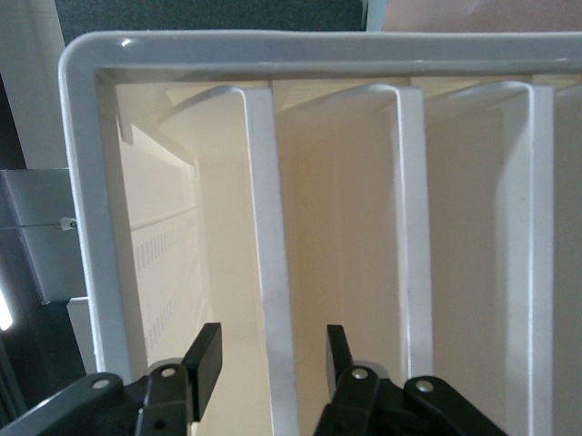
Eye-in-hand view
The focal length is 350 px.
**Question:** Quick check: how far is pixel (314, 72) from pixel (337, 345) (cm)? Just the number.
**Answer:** 11.0

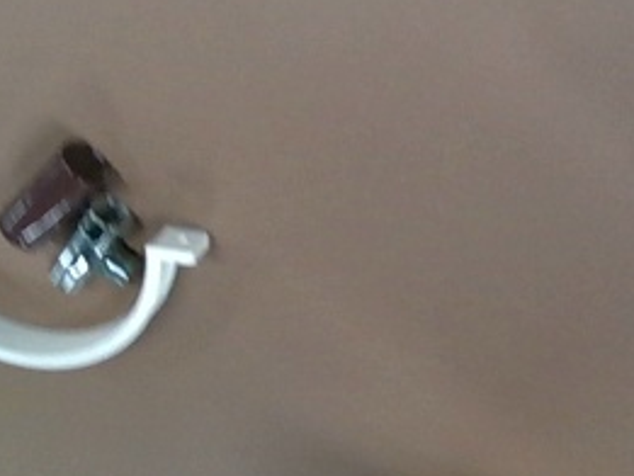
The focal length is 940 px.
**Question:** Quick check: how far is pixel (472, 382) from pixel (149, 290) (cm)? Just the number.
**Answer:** 18.7

